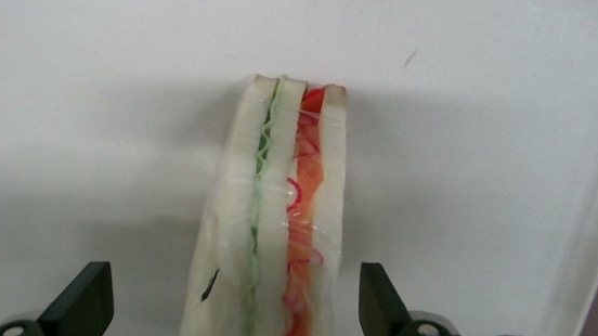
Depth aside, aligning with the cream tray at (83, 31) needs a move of 7.3 cm to the left and 9.3 cm up.
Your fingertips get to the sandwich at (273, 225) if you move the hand 1.3 cm to the right, 2.3 cm up and 1.4 cm back.
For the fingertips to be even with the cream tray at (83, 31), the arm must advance 4.4 cm.
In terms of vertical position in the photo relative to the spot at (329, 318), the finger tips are further up.
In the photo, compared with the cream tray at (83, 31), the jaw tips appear lower.
